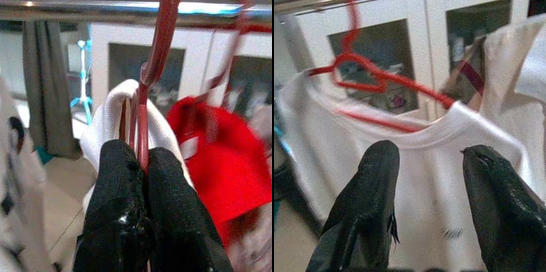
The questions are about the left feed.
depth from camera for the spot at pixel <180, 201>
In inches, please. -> Estimated at 2.5 in.
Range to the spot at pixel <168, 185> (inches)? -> Roughly 2.7 in.
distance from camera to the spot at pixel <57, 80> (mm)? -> Somewhere near 1138 mm.
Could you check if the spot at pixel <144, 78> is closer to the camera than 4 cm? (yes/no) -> no
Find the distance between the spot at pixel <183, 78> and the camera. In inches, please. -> I'd estimate 26.7 in.
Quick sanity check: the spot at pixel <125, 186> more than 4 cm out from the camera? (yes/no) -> yes
